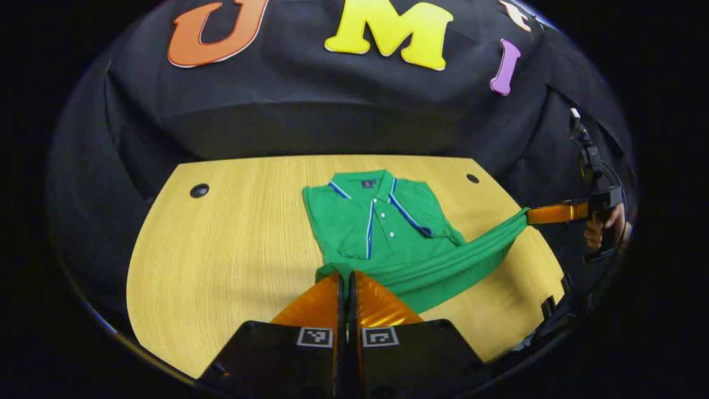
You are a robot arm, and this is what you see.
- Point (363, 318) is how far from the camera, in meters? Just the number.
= 0.086
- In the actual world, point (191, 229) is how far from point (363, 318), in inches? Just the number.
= 14.9
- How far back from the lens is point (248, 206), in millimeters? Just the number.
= 365
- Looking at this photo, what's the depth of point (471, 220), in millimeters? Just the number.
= 434
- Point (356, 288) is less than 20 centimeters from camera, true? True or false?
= True.
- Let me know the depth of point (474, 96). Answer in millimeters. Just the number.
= 498
